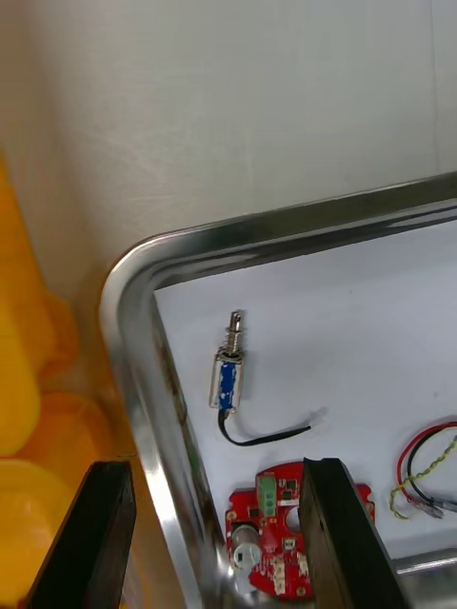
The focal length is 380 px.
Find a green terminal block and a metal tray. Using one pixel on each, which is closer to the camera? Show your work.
Green terminal block: at (266, 487), depth ~ 21.7 cm
Metal tray: at (133, 333), depth ~ 17.7 cm
Comparison: 17.7 < 21.7
Closer to the camera: metal tray
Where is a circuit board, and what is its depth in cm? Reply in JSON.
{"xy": [283, 565], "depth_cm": 22.5}
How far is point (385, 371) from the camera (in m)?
0.209
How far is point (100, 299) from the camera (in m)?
0.167
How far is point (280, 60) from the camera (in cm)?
17.2
